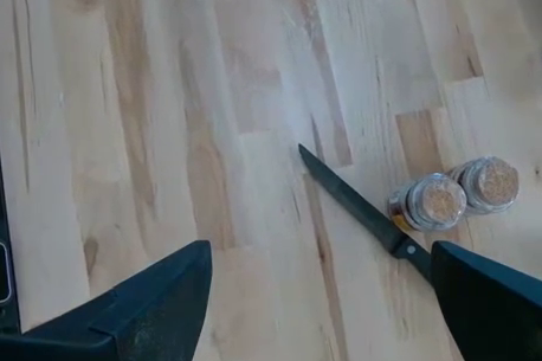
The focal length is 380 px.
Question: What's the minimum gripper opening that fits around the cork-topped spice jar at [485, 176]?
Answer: Approximately 4cm

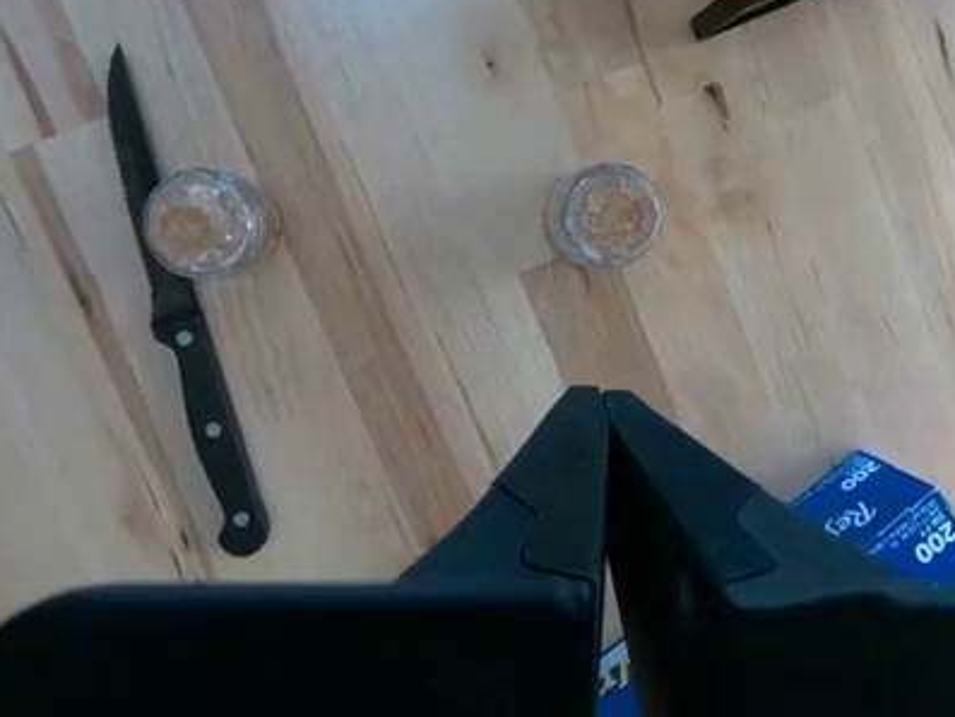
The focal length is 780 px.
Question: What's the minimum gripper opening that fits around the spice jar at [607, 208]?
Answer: Approximately 4cm

